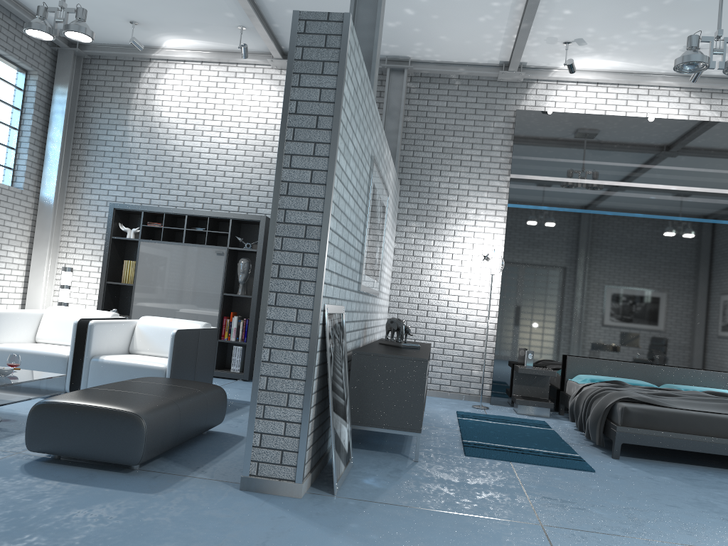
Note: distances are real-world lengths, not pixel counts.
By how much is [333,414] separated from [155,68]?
6.50m

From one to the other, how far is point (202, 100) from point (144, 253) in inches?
85.1

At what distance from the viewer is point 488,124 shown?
767 cm

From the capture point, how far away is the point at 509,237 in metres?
7.41

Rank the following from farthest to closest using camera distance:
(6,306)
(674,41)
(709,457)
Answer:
1. (6,306)
2. (674,41)
3. (709,457)

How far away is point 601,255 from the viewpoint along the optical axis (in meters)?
7.27

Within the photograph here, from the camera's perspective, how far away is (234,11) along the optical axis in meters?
6.78

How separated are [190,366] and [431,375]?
10.7 feet

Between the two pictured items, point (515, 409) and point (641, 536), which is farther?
point (515, 409)

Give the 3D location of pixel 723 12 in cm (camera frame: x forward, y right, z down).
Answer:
(579, 330, -239)

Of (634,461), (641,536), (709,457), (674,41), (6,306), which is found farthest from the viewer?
(6,306)

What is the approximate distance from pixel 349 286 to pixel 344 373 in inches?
25.2

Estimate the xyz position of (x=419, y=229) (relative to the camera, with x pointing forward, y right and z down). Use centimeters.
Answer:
(769, 67, -52)

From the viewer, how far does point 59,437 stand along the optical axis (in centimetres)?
328

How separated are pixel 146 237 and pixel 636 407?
5669 millimetres

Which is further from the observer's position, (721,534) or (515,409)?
(515,409)

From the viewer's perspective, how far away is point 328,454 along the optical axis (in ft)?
12.8

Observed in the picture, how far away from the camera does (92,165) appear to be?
8242mm

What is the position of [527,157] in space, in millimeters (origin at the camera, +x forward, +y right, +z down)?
(7448, 1936, -1365)

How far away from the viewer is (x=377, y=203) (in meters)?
5.24

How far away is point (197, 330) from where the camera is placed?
210 inches

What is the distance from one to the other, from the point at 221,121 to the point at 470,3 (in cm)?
354

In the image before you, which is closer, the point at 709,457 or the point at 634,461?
the point at 634,461
